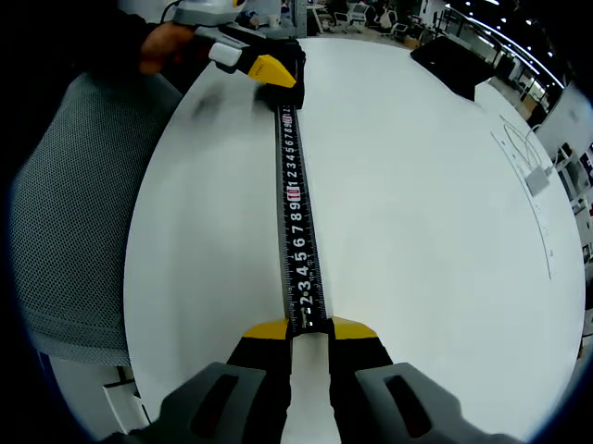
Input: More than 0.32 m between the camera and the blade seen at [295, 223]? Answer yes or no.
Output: No.
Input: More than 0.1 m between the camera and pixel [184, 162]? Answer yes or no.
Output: Yes.
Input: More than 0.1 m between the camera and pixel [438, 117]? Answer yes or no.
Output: Yes.
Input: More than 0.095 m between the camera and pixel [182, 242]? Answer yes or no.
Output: Yes.
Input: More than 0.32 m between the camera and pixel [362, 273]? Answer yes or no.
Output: No.
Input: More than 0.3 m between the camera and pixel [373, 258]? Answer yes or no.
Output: No.
